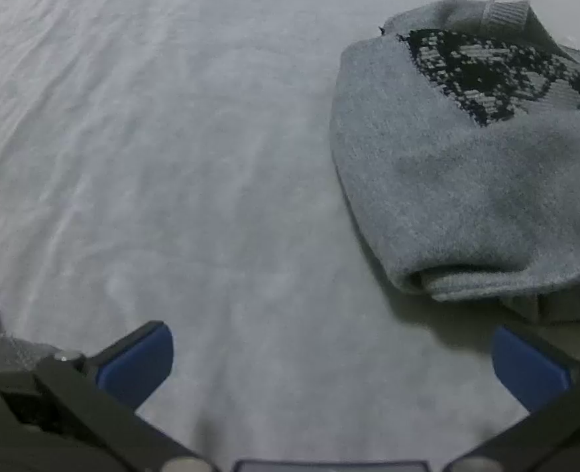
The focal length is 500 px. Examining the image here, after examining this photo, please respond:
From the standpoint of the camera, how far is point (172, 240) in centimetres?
24.0

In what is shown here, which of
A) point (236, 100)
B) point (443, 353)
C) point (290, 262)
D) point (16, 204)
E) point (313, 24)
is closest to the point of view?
point (443, 353)

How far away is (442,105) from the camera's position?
217mm

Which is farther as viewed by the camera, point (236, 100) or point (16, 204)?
point (236, 100)

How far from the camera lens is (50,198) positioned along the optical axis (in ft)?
0.85

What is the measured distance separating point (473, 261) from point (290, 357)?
85mm

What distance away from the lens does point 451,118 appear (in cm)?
21.1

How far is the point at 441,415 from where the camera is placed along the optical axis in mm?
184

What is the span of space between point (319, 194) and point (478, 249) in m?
0.10

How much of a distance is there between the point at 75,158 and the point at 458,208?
0.725ft

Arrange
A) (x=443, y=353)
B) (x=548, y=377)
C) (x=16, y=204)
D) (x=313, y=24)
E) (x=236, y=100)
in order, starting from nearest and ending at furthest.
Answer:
1. (x=548, y=377)
2. (x=443, y=353)
3. (x=16, y=204)
4. (x=236, y=100)
5. (x=313, y=24)

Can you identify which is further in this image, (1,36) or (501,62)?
(1,36)

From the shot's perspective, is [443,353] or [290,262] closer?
[443,353]

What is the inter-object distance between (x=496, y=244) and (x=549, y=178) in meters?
0.03

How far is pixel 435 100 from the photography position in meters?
0.22

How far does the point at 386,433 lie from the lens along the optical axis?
0.18 m

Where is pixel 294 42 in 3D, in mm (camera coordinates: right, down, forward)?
(2, -135, 330)

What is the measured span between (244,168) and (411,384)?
14.1 cm

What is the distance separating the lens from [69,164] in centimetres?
27.4

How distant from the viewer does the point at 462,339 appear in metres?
0.20

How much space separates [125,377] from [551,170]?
156mm

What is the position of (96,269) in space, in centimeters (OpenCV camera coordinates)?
(-9.6, 1.7, 23.2)

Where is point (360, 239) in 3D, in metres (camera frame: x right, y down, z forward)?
(0.033, 0.002, 0.233)
